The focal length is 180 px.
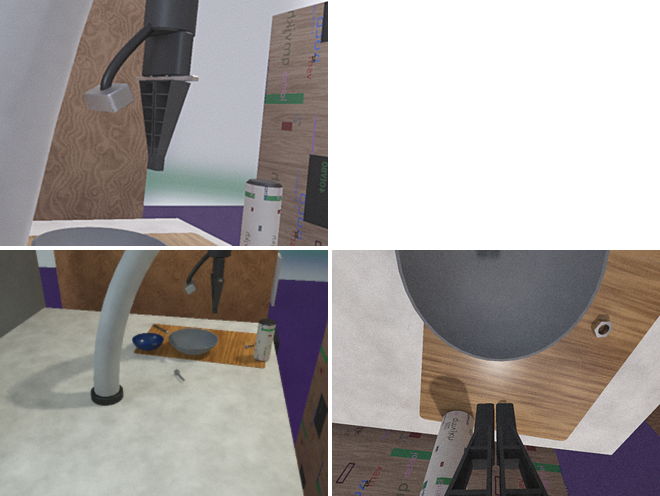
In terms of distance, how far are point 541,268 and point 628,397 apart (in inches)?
9.76

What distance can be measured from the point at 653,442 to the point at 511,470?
204.8cm

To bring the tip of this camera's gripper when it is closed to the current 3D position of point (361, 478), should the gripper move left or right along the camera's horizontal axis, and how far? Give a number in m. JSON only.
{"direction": "left", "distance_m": 0.331}

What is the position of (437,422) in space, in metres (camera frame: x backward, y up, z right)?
(-0.318, -0.088, -0.103)

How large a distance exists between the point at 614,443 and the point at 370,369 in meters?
0.452

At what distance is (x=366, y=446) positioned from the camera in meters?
0.511

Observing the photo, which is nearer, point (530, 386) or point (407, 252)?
point (407, 252)

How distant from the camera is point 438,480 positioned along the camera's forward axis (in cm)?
20.1

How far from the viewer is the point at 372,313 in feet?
0.698

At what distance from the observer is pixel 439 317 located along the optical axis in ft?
0.604

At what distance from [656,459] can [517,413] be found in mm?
2589

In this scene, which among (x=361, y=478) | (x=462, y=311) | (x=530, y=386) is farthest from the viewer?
(x=361, y=478)

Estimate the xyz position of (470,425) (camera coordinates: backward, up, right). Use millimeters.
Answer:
(-284, -83, -40)

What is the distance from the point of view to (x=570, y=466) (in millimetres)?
2031

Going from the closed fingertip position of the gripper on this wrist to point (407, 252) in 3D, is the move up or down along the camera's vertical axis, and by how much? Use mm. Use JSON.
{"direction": "up", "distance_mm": 123}

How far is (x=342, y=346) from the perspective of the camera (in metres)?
0.235

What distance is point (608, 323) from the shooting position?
21.2cm

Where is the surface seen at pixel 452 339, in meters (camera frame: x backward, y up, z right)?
(-0.189, 0.035, -0.046)

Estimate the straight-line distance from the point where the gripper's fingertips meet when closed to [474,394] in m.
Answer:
0.177

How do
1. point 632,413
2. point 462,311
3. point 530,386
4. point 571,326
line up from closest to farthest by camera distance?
point 571,326 → point 462,311 → point 530,386 → point 632,413

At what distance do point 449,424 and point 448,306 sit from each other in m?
0.168

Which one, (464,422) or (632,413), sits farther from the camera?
(632,413)

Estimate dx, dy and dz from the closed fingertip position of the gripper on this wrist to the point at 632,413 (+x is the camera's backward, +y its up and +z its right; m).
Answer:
(-0.208, -0.048, 0.240)

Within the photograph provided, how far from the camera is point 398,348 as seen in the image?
0.238m

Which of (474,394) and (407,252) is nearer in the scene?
(407,252)

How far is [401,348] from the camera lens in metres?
0.238

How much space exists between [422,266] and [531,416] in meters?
0.258
